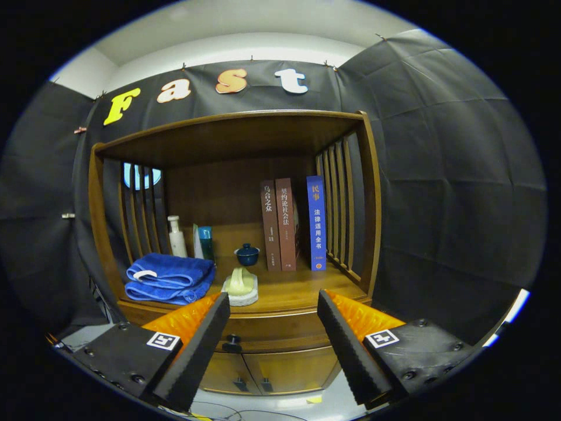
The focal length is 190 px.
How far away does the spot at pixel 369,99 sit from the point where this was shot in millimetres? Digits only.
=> 862
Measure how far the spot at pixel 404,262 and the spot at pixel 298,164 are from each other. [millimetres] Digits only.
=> 700
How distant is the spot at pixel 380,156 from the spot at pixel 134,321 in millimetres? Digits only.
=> 1205
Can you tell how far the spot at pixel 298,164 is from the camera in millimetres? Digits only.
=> 635
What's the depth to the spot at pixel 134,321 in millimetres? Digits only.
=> 260
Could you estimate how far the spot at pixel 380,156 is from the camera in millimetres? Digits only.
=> 862
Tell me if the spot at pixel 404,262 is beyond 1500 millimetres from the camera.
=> Nope
